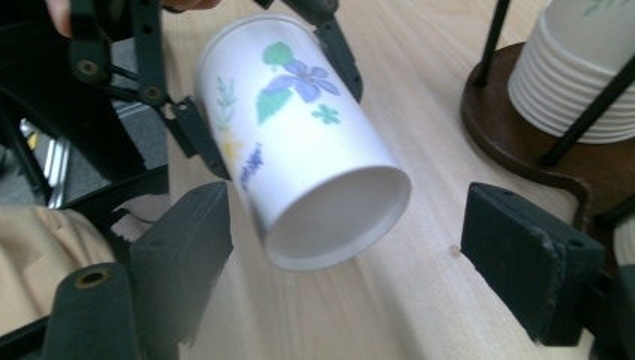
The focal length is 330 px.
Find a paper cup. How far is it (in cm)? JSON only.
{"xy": [322, 183], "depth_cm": 8.8}
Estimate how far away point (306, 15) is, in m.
0.143
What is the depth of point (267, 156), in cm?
9.8
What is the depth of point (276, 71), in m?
0.111
